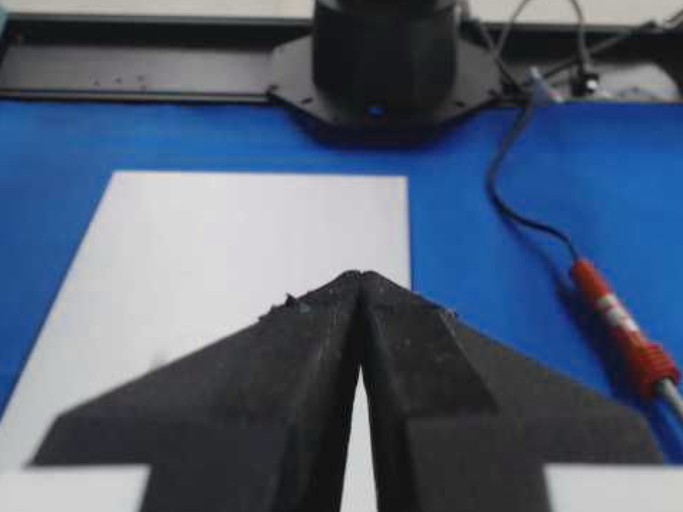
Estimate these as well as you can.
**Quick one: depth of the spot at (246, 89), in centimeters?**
That's 75.4cm.

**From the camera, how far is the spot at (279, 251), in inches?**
Maybe 23.1in.

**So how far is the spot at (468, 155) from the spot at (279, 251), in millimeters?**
Straight line: 183mm.

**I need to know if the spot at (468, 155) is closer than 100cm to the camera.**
Yes

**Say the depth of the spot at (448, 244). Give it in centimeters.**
About 59.7cm.

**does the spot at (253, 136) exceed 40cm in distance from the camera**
Yes

